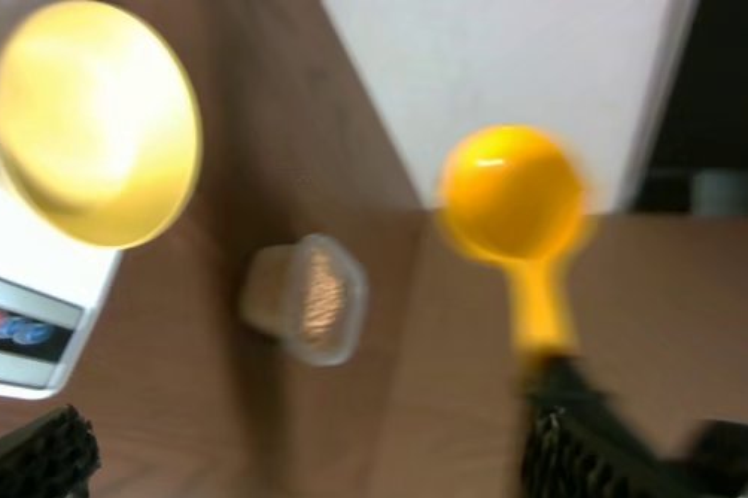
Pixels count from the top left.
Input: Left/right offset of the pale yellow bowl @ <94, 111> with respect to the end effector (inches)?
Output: Estimate: 4.9 in left.
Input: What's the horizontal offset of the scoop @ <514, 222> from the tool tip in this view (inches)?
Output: About 3.5 in right, I think.
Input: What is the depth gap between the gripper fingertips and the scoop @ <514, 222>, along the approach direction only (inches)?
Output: 5.2 in more.
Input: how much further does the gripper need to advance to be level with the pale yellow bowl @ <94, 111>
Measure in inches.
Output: About 8.3 in, forward only.
